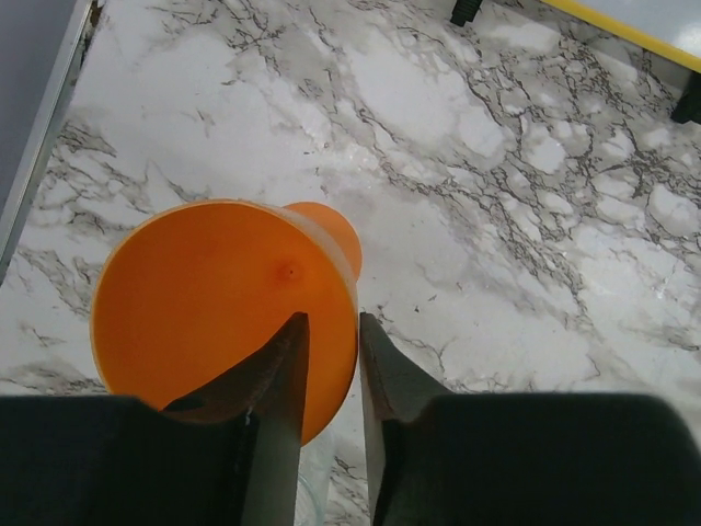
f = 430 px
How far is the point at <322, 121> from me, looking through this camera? ~27.5 centimetres
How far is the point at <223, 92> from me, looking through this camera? ~27.5 centimetres
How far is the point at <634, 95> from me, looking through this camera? ~26.3 centimetres
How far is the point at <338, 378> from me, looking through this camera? ~14.9 centimetres
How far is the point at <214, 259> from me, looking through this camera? ~17.0 centimetres
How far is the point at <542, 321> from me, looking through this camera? ~29.0 centimetres
